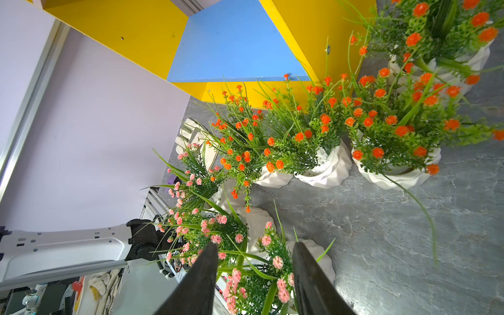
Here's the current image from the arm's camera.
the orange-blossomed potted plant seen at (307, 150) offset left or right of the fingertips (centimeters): right: 6.2
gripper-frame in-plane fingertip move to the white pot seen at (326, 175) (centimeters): right: 10.1, down: 5.0
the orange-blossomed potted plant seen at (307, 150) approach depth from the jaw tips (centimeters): 12.7
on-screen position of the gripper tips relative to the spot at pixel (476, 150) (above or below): below
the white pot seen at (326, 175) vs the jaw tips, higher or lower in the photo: higher
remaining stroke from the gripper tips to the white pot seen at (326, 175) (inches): 5.8
